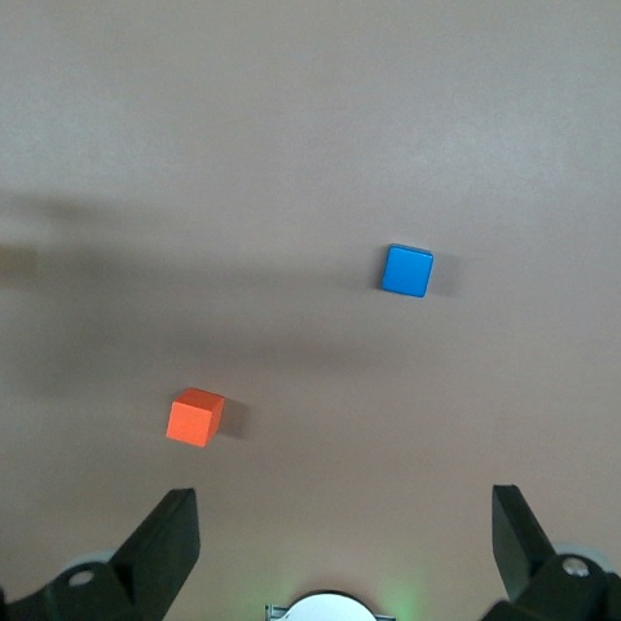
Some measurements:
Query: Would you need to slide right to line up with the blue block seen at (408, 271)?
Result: yep
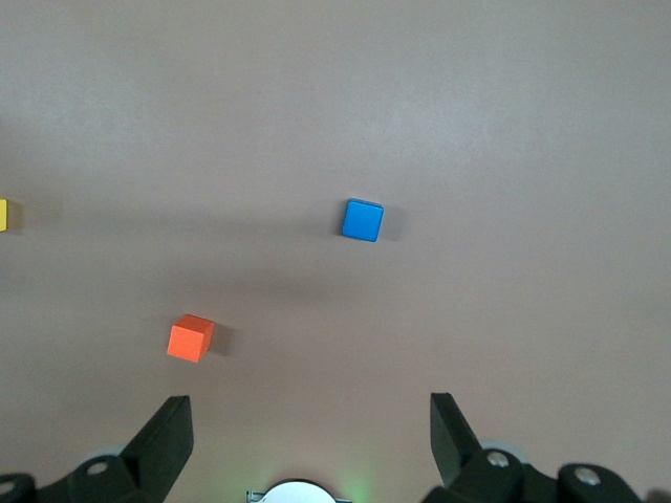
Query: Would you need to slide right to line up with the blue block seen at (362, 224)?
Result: yep
